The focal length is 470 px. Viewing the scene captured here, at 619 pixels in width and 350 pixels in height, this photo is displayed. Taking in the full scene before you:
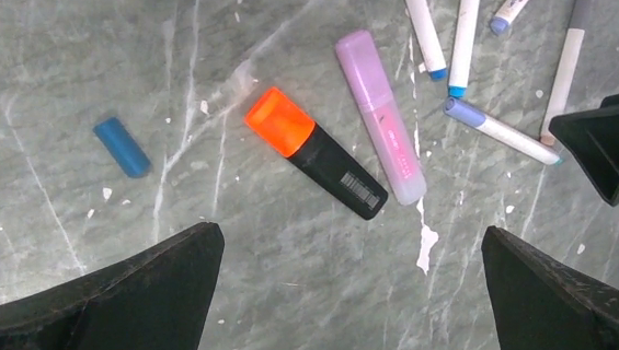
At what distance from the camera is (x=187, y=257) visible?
128mm

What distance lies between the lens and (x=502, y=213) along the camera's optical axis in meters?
0.364

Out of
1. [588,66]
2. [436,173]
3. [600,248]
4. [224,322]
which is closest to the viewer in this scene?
[224,322]

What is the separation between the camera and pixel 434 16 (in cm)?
30.7

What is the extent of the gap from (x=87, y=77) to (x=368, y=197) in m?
0.169

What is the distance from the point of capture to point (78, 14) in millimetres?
240

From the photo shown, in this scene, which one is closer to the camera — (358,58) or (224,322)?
(358,58)

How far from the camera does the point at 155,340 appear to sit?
0.361 feet

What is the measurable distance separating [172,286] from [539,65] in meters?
0.332

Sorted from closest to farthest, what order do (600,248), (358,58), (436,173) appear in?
(358,58) < (436,173) < (600,248)

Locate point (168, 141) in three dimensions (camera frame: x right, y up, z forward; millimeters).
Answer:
(-75, 18, 266)

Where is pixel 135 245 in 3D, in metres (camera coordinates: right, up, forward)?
(-0.094, -0.039, 0.271)

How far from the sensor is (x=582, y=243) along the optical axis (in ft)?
1.337

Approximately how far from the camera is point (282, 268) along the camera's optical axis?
12.00 inches

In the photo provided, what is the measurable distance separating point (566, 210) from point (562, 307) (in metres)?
0.359

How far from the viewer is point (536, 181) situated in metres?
0.370

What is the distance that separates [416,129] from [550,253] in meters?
0.187

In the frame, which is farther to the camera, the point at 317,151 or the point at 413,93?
the point at 413,93

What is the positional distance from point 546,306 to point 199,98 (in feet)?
0.714

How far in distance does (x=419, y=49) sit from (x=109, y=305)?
26.5cm

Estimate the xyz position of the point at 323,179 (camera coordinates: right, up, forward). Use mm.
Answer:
(9, -3, 288)

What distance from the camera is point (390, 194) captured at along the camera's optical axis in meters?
0.323

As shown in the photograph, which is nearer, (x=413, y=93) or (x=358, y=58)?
(x=358, y=58)
